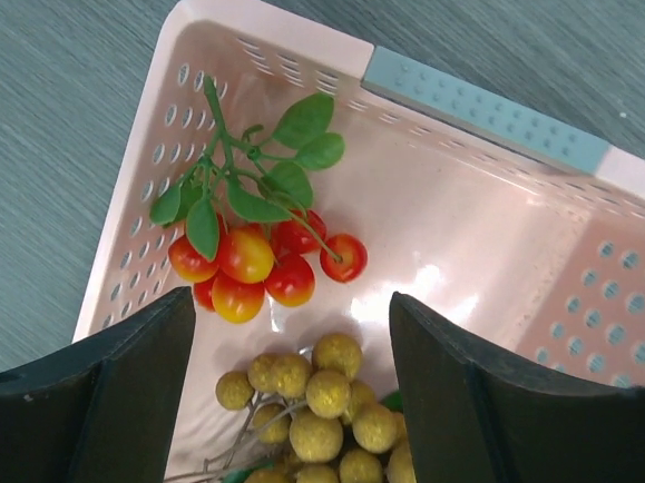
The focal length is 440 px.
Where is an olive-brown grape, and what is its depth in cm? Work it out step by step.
Position in the image: (323, 433)
Edge pixels: (290, 436), (343, 436)
Span in the image = 343 - 290 = 53 px
True span ~ 2.6 cm
Distance from the camera = focal length * true span / span in the image = 440 * 2.6 / 53 = 21.6 cm
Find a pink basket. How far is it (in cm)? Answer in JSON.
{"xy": [274, 37], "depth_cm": 13.4}
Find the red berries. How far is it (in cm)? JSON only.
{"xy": [257, 270], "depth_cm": 18.9}
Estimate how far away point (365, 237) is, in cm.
23.0
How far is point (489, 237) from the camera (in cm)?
22.5
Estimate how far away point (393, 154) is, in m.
0.219
